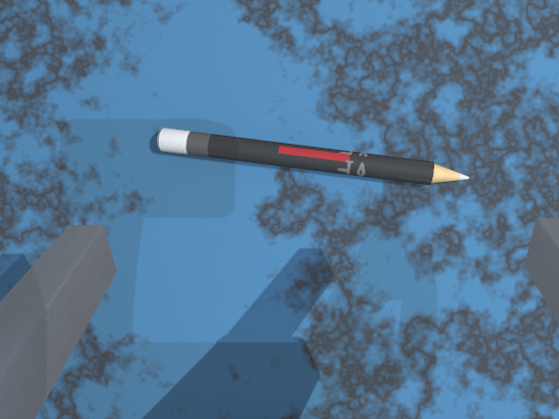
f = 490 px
1. How far are the pen at (305, 157) and pixel (221, 190) from each other? [centimetres] Answer in JSON.
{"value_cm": 3.2}
2. What is the distance between pixel (191, 352) and pixel (19, 176), measured point to point? [centimetres] Answer in JSON.
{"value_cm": 8.7}
3. is the camera less than 7.9 centimetres away from the pen at (305, 157)
Answer in JSON.
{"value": false}
4. Tell me how far into the scene pixel (191, 352) sits, measured from the camera. [centimetres] Answer in JSON.
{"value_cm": 17.3}
5. distance from pixel (464, 88) to pixel (534, 166)? [centimetres] Answer in JSON.
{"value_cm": 3.5}
